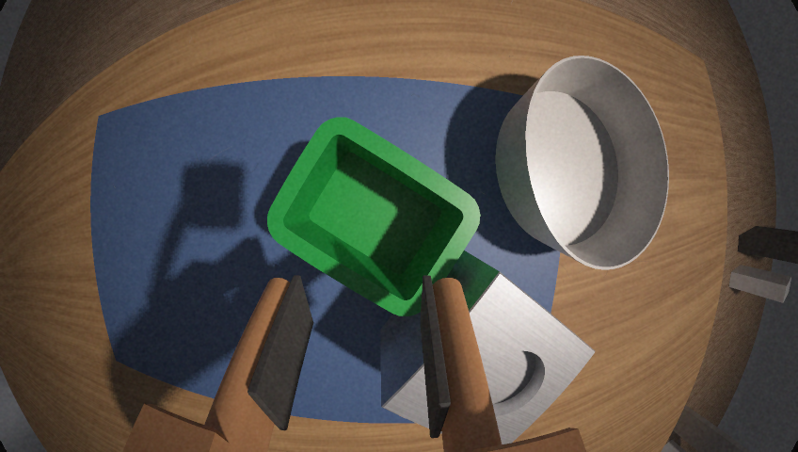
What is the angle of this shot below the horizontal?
84 deg

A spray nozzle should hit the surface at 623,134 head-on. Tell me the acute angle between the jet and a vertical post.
83 deg

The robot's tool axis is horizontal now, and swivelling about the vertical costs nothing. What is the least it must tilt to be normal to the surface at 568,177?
90 deg

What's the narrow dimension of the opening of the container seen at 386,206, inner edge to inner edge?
1.7 in

